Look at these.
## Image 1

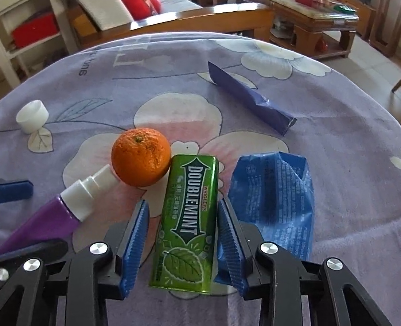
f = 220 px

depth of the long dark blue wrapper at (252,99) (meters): 0.178
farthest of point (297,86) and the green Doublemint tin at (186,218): point (297,86)
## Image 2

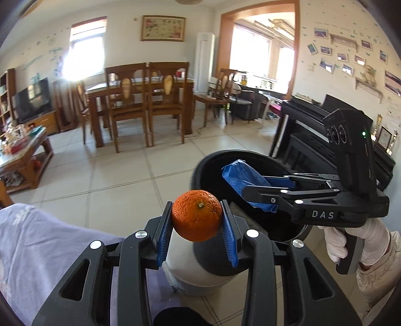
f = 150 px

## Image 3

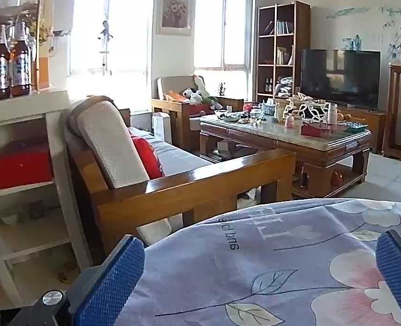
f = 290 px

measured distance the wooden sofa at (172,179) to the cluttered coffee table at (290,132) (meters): 1.367
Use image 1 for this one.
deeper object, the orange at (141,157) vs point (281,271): orange at (141,157)
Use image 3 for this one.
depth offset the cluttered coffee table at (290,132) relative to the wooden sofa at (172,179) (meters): 1.102
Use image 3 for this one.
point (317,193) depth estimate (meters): 1.837
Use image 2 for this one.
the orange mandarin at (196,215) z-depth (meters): 0.101
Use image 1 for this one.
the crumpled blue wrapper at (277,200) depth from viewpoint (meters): 0.118
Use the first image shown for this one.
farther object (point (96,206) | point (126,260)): point (96,206)
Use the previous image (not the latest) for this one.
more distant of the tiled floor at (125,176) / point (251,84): point (251,84)
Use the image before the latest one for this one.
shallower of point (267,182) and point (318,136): point (267,182)
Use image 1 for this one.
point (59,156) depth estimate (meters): 0.161
